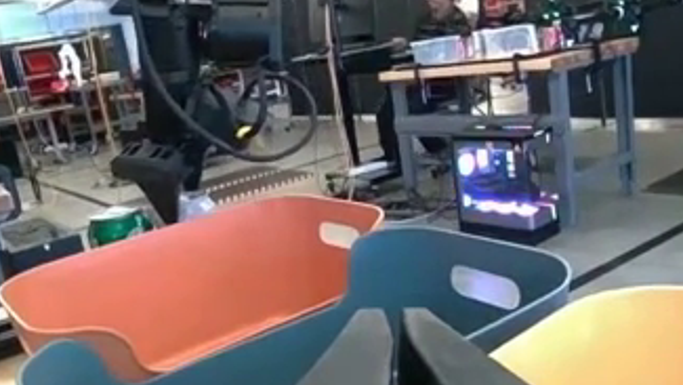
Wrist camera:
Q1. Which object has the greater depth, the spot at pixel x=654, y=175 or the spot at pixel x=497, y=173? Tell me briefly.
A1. The more distant is the spot at pixel x=654, y=175.

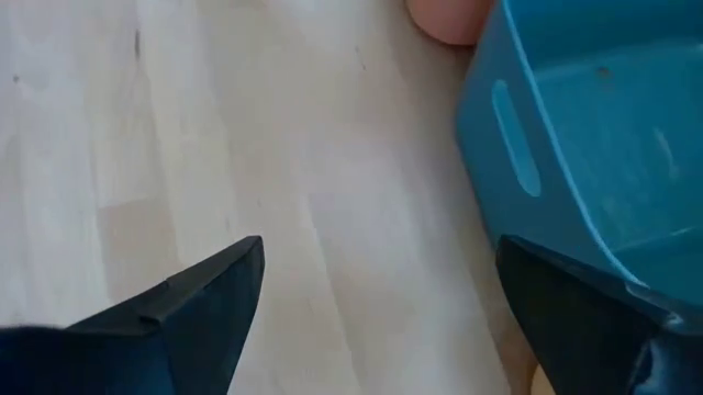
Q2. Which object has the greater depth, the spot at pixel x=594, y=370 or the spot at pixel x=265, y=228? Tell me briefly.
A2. The more distant is the spot at pixel x=265, y=228.

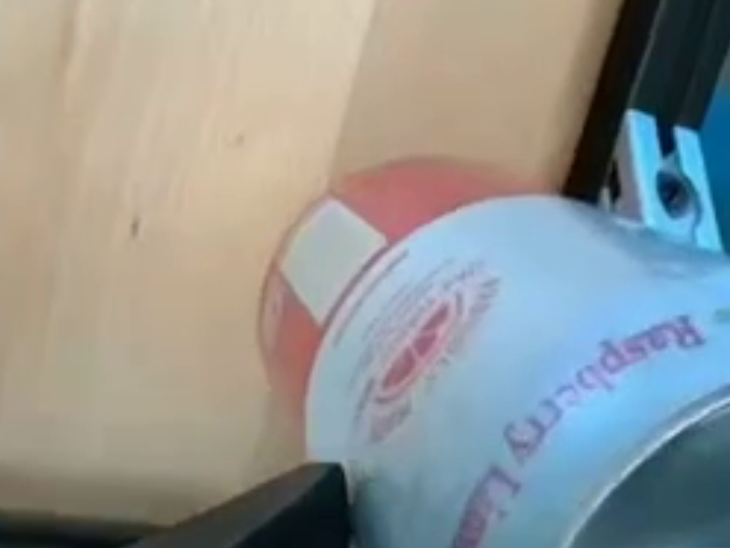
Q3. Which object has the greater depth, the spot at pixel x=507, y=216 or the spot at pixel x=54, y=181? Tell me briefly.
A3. The more distant is the spot at pixel x=54, y=181.

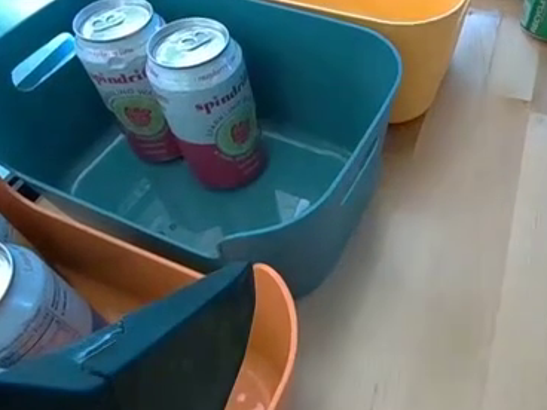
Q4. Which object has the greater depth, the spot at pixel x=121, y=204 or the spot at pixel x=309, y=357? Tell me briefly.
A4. The more distant is the spot at pixel x=121, y=204.

